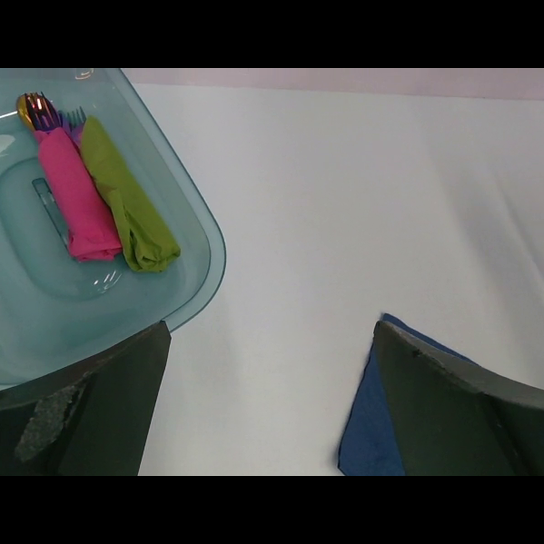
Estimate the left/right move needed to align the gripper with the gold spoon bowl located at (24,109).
left: 10.9 inches
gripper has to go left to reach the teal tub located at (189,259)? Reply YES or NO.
YES
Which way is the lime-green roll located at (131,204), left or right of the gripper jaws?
left
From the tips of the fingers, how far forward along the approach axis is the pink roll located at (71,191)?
8.9 inches
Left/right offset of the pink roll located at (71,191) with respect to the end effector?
left: 8.1 inches
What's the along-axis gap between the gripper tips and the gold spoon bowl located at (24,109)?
12.8 inches
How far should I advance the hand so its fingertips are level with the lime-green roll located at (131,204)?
9.3 inches
